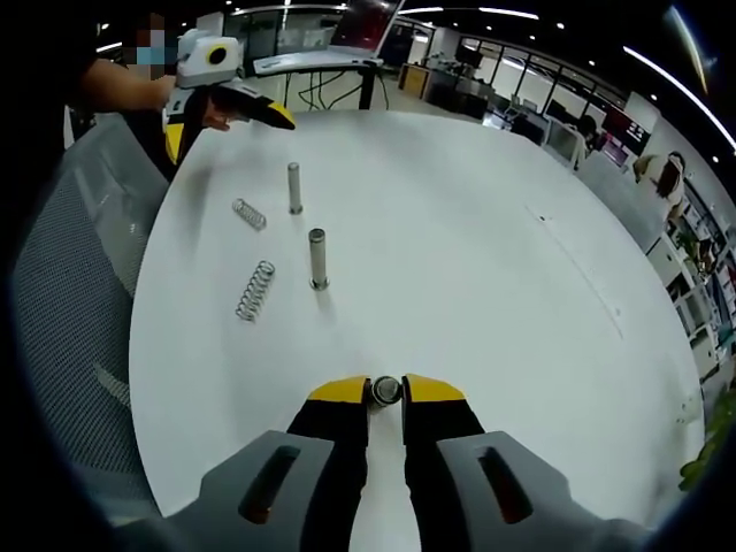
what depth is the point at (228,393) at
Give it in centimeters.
13.2 cm from the camera.
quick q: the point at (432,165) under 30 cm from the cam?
No.
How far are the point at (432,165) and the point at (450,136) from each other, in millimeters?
Close to 221 mm.
